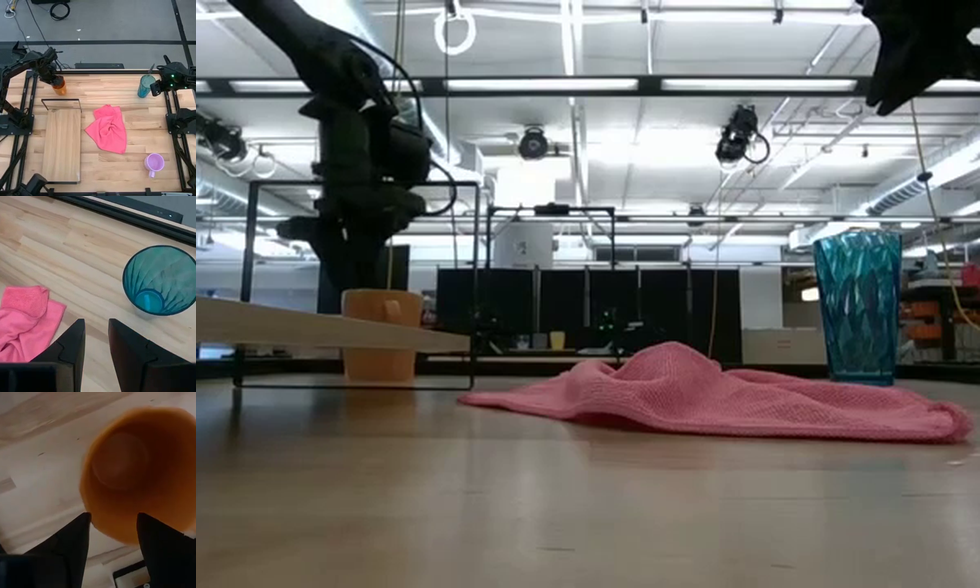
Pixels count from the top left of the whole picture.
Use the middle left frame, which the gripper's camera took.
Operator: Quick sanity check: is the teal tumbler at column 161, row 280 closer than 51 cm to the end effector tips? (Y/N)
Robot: Y
